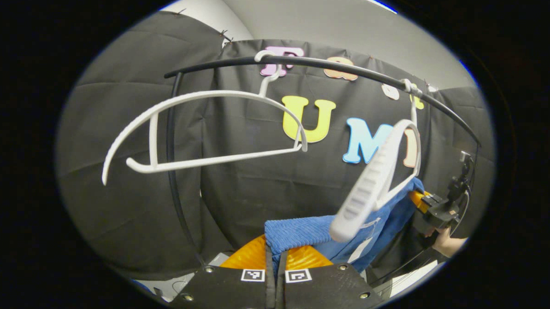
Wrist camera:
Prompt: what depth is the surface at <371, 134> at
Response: 76.4 cm.

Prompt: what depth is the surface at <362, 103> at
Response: 76.7 cm.

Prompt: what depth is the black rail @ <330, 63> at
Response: 17.2 cm.

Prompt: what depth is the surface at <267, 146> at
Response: 85.3 cm.

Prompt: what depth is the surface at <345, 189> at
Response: 79.8 cm.

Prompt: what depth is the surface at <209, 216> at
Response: 88.0 cm.

